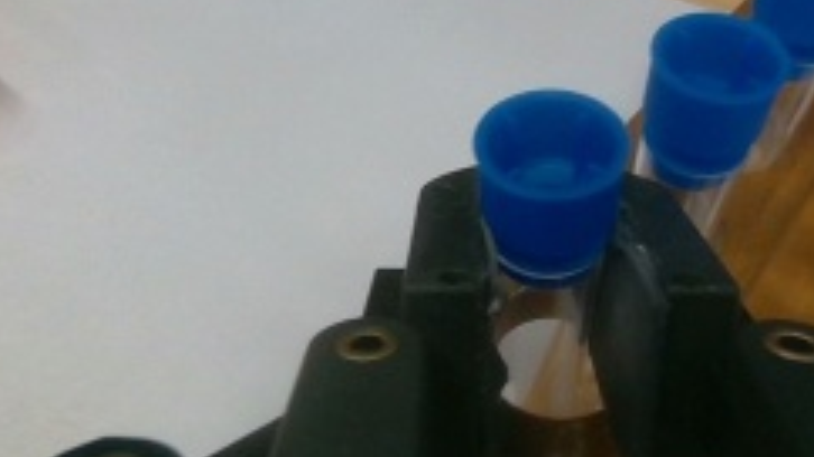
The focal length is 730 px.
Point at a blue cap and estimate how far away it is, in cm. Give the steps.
Position in the image: (549, 139)
Endpoints: (551, 92), (551, 283)
Size in pixels = 283 - 92 = 191 px
Real size ≈ 2.2 cm
Distance from the camera = focal length × real size / size in pixels = 730 × 2.2 / 191 = 8.4 cm
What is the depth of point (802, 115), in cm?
12.7
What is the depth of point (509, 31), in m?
0.317
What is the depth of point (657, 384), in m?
0.076
